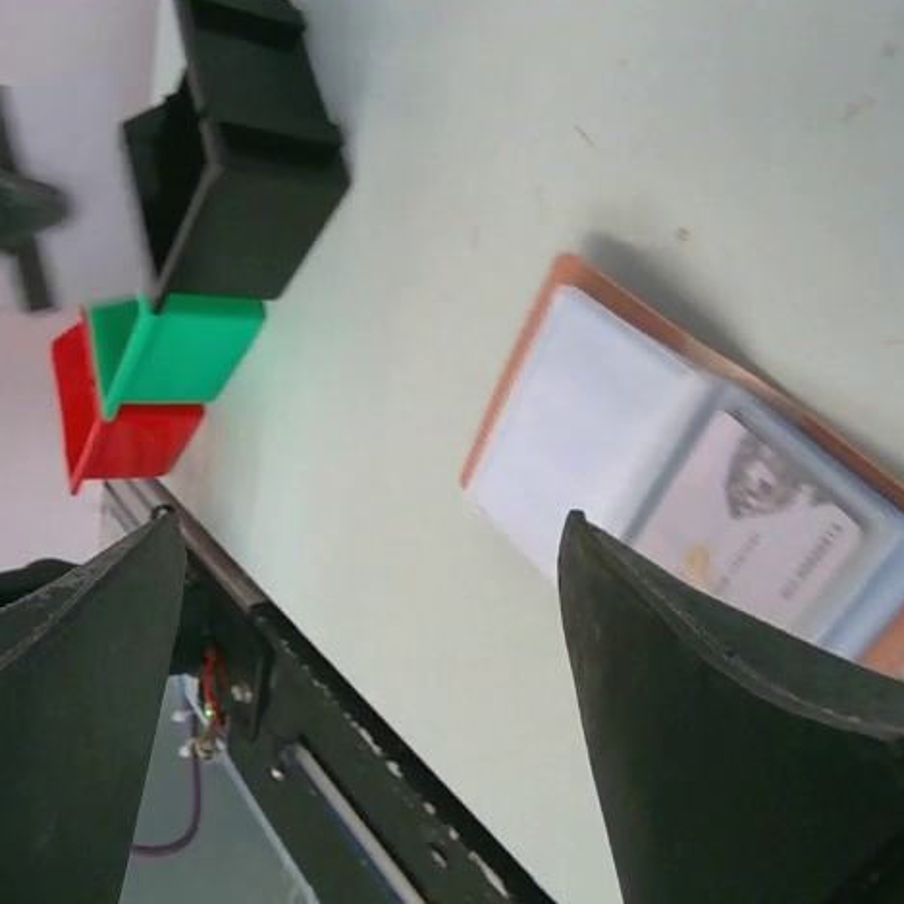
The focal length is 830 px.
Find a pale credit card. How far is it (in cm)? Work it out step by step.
Pixel: (752, 536)
Edge pixels: (675, 477), (831, 577)
Size in pixels = √((831 − 675)² + (577 − 477)²) = 185 px
True size ≈ 5.3 cm
Distance from the camera = focal length × true size / size in pixels = 830 × 5.3 / 185 = 23.8 cm
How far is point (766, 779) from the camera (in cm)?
7.0
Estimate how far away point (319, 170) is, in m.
0.42
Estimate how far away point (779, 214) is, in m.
0.23
